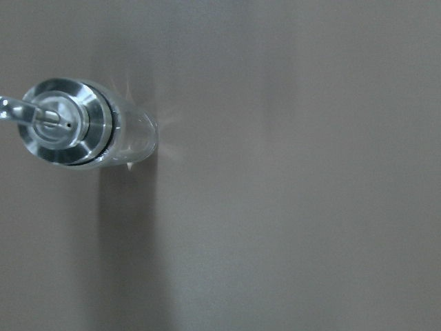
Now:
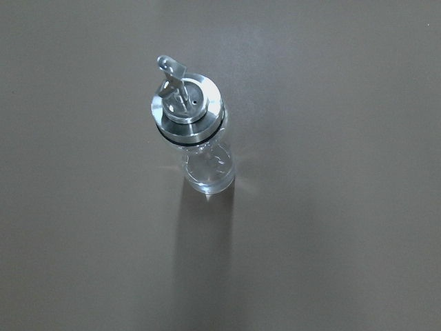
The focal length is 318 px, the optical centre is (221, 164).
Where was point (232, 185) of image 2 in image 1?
[155, 152]
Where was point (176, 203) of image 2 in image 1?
[96, 172]
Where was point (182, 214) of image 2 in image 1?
[103, 183]
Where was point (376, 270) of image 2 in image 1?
[293, 231]
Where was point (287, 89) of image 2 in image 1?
[217, 36]
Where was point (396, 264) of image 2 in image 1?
[312, 225]
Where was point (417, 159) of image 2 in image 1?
[348, 121]
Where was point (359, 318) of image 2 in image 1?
[273, 271]
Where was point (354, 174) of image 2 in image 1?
[282, 138]
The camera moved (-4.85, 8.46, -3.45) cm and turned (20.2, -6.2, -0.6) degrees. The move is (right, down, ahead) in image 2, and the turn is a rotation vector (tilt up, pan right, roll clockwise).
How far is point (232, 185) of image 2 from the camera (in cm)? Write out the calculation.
Match in image 1: (155, 152)
Lens distortion: small
Corrected for the turn = (155, 152) rotated by (-20.2, 6.2, 0.6) degrees = (188, 266)
Shift in y = 266 - 185 = 81 px
Pixels from centre = 266 - 164 = 102 px
Depth = (focal length · move down - pixels from centre · move ahead) / shift = (318 · 8.46 - 102 · (-3.45)) / 81 = (2690.28 - (-351.9)) / 81 = 3042.18 / 81 = 37.6 cm
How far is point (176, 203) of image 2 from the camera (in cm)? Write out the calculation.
Match in image 1: (96, 172)
Lens distortion: small
Corrected for the turn = (96, 172) rotated by (-20.2, 6.2, 0.6) degrees = (126, 286)
Shift in y = 286 - 203 = 83 px
Pixels from centre = 286 - 164 = 122 px
Depth = (focal length · move down - pixels from centre · move ahead) / shift = (318 · 8.46 - 122 · (-3.45)) / 83 = (2690.28 - (-420.9)) / 83 = 3111.18 / 83 = 37.5 cm
